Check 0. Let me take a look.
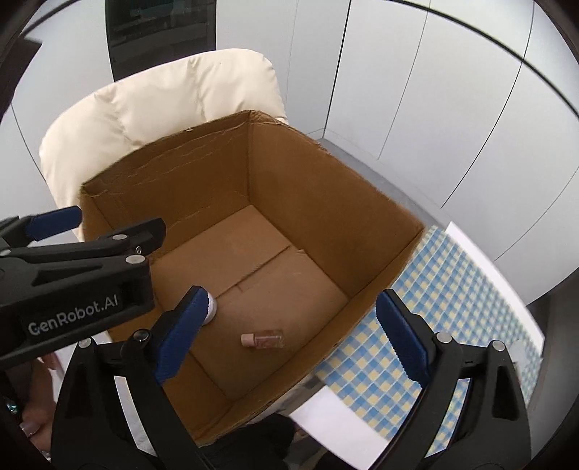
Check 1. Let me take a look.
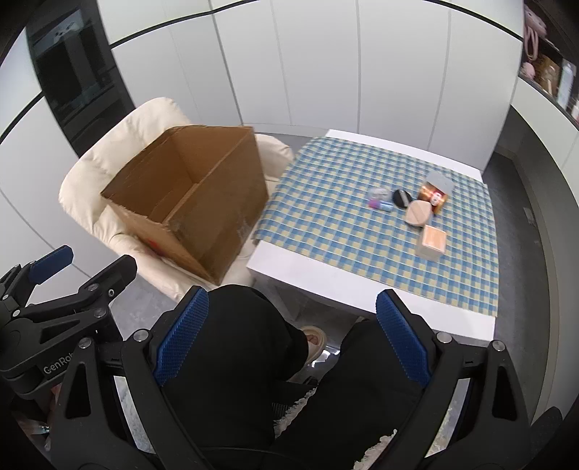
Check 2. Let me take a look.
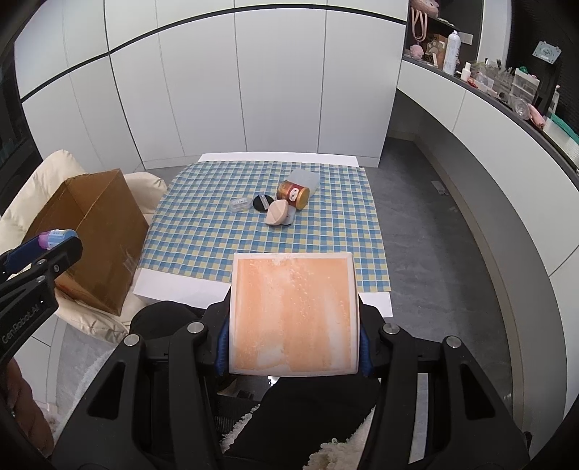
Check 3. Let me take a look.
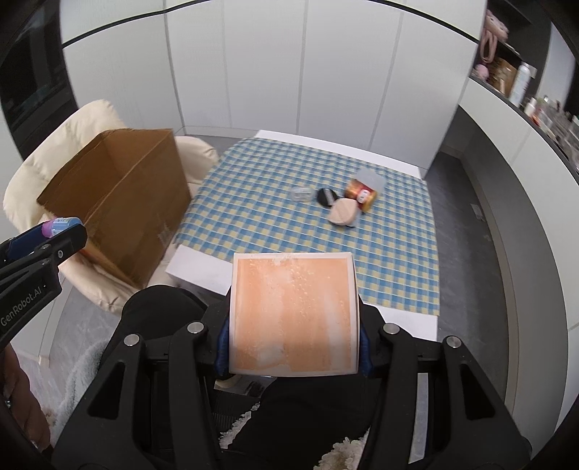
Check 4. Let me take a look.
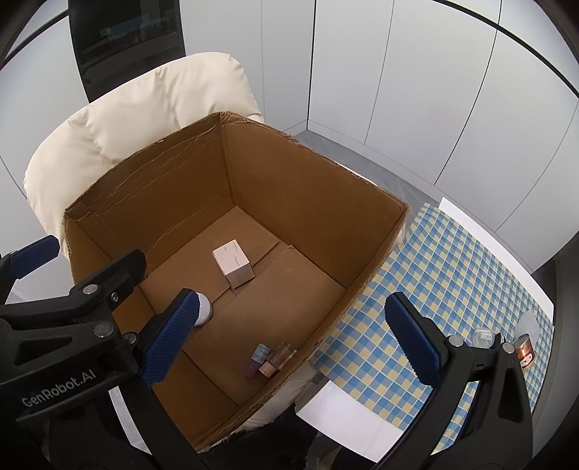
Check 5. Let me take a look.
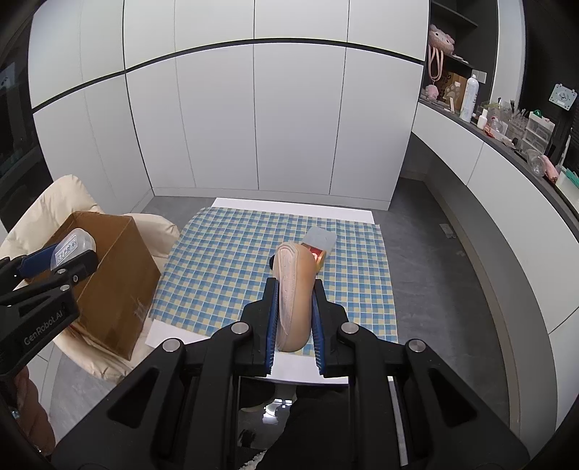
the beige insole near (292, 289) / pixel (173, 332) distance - 17.2 in
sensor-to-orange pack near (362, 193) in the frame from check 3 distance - 18.1 in
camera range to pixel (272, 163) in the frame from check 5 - 51.3 in
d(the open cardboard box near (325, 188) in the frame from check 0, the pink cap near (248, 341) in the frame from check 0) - 9.3 in
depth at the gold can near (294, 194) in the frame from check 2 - 20.0 in
